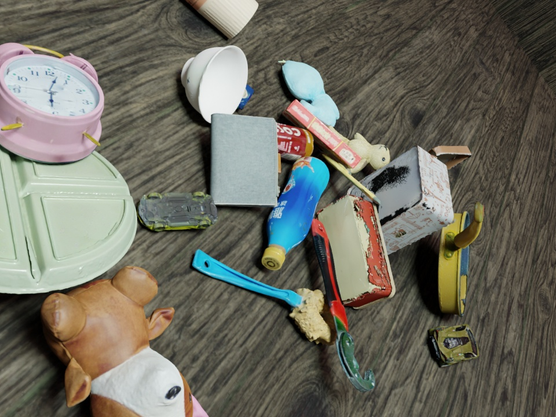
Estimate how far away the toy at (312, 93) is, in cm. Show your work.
Edge pixels: (293, 60), (326, 125)
True size ≈ 13.6 cm
Size in pixels = sqrt((326 - 293)^2 + (125 - 60)^2) = 73 px
Focal length ≈ 530 px
Distance from the camera = focal length * true size / size in pixels = 530 * 13.6 / 73 = 98.7 cm
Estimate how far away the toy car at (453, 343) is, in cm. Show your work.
Edge pixels: (433, 352), (475, 340)
True size ≈ 8.1 cm
Size in pixels = sqrt((475 - 433)^2 + (352 - 340)^2) = 44 px
Distance from the camera = focal length * true size / size in pixels = 530 * 8.1 / 44 = 97.6 cm
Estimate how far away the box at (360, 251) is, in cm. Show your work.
Edge pixels: (341, 197), (372, 302)
True size ≈ 17.5 cm
Size in pixels = sqrt((372 - 341)^2 + (302 - 197)^2) = 109 px
Distance from the camera = focal length * true size / size in pixels = 530 * 17.5 / 109 = 85.1 cm
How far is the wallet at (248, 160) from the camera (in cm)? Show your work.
Edge pixels: (244, 115), (244, 206)
True size ≈ 13.1 cm
Size in pixels = 206 - 115 = 91 px
Distance from the camera = focal length * true size / size in pixels = 530 * 13.1 / 91 = 76.3 cm
